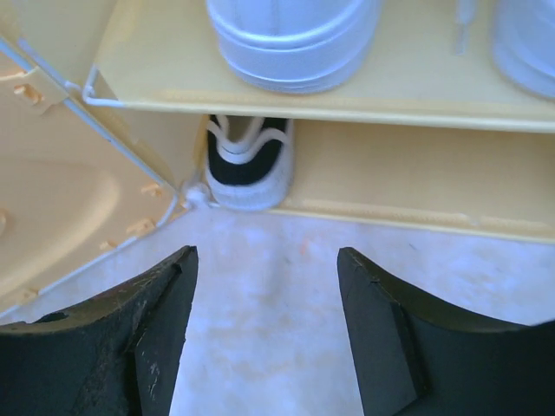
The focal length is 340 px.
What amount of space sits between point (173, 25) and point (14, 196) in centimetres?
15.3

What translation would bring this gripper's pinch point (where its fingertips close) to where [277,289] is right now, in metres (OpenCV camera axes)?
(0.004, 0.046, 0.139)

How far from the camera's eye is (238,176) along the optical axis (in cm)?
25.8

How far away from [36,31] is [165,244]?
19.9cm

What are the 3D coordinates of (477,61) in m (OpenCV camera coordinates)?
(0.090, -0.067, 0.152)

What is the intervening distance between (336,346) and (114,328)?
0.748 ft

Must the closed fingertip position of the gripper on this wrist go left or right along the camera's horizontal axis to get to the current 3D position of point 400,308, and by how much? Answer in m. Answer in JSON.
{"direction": "right", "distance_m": 0.035}

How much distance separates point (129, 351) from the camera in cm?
7.7

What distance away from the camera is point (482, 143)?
300 mm

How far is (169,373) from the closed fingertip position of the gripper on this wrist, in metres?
0.06

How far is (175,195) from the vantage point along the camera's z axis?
0.29 m

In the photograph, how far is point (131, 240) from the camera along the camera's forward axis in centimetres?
31.8

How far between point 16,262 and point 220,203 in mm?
175

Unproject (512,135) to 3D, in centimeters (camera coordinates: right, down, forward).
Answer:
(20.9, -6.7, 29.8)

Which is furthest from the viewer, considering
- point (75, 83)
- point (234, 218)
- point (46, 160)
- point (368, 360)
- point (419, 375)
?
point (234, 218)

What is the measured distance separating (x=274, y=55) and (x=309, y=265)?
0.20 meters

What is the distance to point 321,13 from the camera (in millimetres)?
114

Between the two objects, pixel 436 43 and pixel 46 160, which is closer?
pixel 436 43

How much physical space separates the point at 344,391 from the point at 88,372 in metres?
0.24

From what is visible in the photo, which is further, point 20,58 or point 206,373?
point 206,373

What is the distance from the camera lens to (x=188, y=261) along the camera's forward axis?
0.437 feet

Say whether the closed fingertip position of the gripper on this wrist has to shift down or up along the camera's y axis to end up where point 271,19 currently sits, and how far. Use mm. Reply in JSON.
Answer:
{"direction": "up", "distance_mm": 85}

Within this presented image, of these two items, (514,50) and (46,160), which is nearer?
(514,50)

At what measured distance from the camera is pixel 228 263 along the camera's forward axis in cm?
30.2

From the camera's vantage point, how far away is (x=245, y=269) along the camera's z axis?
0.30m

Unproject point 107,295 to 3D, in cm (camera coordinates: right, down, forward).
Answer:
(-4.6, 2.3, 9.2)

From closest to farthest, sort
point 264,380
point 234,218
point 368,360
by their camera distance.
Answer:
1. point 368,360
2. point 264,380
3. point 234,218
